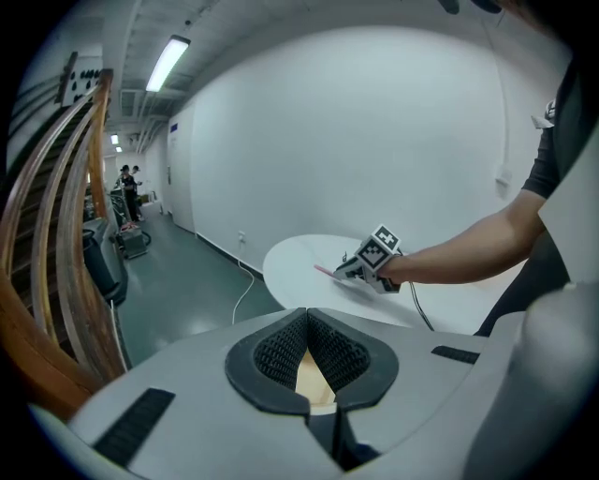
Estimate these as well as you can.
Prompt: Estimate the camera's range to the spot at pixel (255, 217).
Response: 120.0 cm

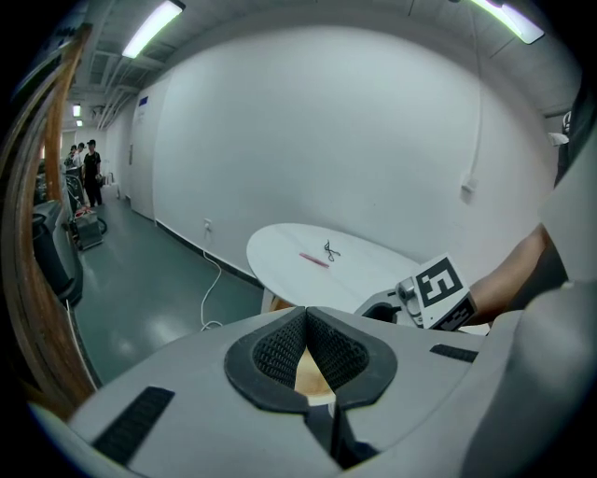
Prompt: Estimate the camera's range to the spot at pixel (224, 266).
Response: 126.0 cm

